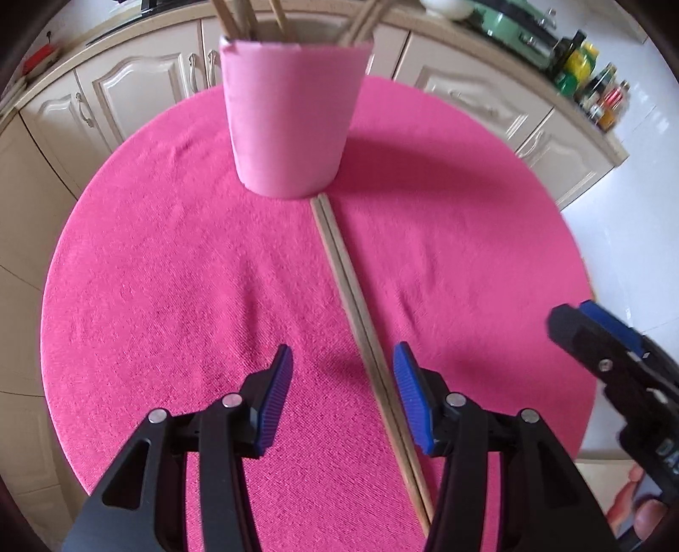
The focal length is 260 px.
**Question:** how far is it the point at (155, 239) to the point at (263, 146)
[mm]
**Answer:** Approx. 98 mm.

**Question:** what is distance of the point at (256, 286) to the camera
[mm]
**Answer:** Approx. 148 mm.

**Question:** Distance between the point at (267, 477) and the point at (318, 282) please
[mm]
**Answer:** Approx. 120 mm.

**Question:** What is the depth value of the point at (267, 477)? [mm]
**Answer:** Approx. 112 mm.

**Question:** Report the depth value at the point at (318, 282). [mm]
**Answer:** Approx. 157 mm.

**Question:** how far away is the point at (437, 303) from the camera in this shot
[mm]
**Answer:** Approx. 166 mm.

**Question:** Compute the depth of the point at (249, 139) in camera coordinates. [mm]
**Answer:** Approx. 125 mm.

